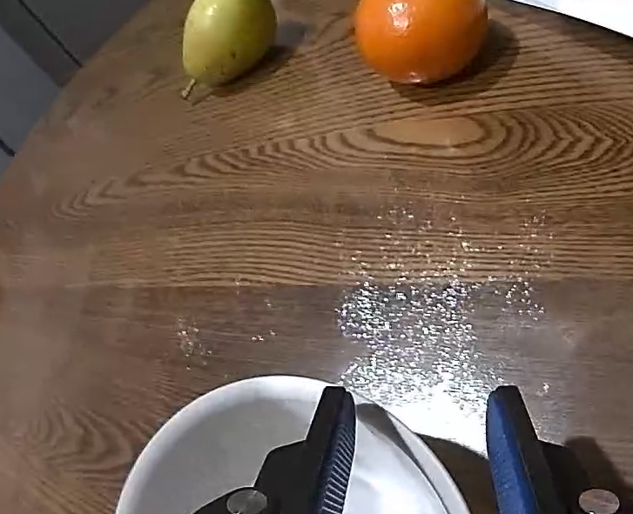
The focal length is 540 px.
Who is nearer to the camera, point (446, 101) or the white bowl at (212, 451)? Format: JSON Answer: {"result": "white bowl at (212, 451)"}
Need to know if point (193, 430) is further from the camera than point (137, 153). Format: JSON Answer: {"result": false}
Point (203, 96) — depth (meters)? Format: JSON Answer: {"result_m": 0.331}
Depth comparison between point (343, 283) and point (58, 370): which is farther? Format: JSON Answer: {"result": "point (58, 370)"}
How far from point (343, 283) is the white bowl at (212, 451) (meters)? Format: JSON Answer: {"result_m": 0.085}
What distance separates point (180, 263) from the camera (meters)? Format: JSON Answer: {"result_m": 0.263}
